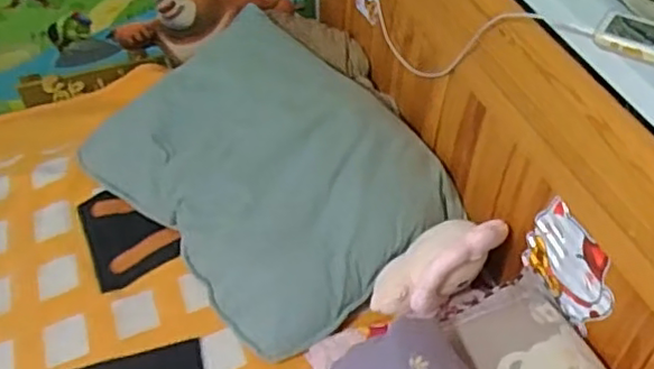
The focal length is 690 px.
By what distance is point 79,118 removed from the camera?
1256 millimetres

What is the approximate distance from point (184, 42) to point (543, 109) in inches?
31.85

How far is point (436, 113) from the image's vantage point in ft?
3.390

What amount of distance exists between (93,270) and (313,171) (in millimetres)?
353

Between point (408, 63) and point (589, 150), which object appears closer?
point (589, 150)

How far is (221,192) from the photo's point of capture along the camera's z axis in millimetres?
1022

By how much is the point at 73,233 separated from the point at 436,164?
555mm

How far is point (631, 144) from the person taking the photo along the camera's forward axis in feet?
2.102

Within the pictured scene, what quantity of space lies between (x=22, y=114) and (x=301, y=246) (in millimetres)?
618

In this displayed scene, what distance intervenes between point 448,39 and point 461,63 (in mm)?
55

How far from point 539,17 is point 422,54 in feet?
0.902

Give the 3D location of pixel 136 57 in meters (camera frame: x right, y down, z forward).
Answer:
(-0.355, -0.238, 1.325)

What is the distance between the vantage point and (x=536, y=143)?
31.42 inches

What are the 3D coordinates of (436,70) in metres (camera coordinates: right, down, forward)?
(0.162, -0.169, 1.008)

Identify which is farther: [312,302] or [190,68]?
[190,68]

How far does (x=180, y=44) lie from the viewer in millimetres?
1351

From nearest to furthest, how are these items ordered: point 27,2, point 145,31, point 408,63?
point 408,63, point 27,2, point 145,31

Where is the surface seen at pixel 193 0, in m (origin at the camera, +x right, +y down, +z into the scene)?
(-0.247, -0.343, 1.303)

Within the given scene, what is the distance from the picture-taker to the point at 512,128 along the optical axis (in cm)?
84.2

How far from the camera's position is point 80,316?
0.977m

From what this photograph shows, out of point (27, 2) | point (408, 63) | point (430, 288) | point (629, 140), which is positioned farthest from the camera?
point (27, 2)

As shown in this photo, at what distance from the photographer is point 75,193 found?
1126mm
